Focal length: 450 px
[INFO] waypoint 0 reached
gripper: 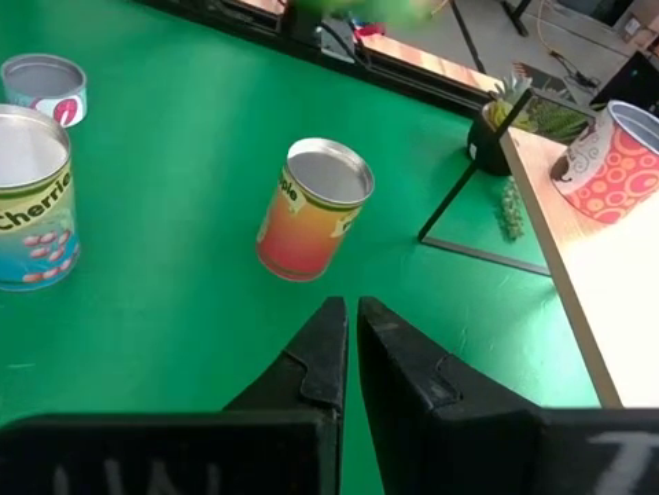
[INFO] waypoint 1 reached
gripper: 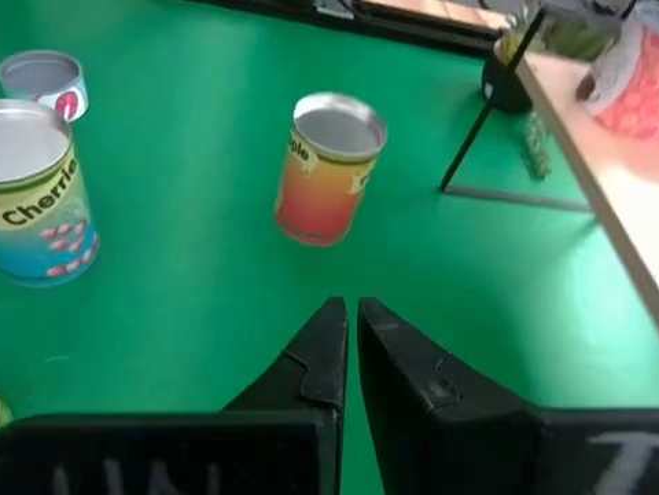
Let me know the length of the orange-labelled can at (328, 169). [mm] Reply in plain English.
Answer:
116 millimetres or so.
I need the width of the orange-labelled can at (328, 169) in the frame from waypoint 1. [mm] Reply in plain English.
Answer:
Maybe 61 millimetres.
